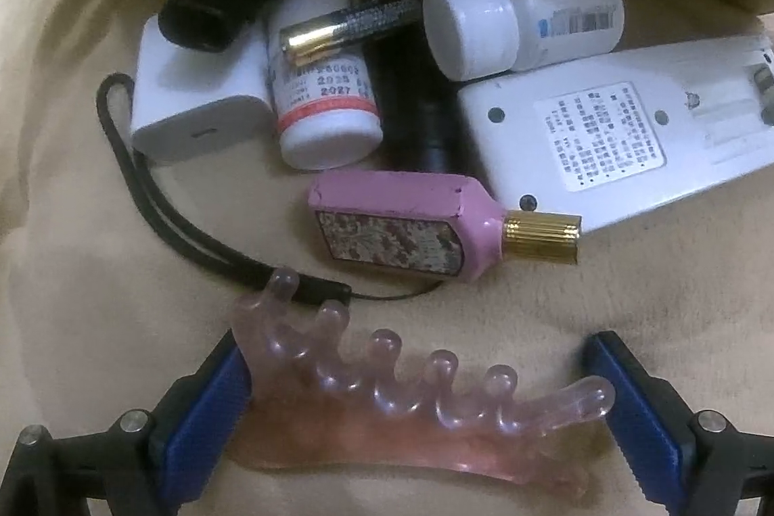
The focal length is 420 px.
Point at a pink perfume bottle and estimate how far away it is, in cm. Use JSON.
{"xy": [422, 222], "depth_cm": 8.9}
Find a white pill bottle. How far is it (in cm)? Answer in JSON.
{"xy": [325, 103], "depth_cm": 9.7}
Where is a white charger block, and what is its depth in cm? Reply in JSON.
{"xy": [197, 103], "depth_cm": 9.6}
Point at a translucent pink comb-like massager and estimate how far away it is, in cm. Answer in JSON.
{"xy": [321, 408], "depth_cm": 9.6}
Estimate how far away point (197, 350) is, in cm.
10.0
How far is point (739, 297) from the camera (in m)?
0.097
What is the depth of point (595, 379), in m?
0.088
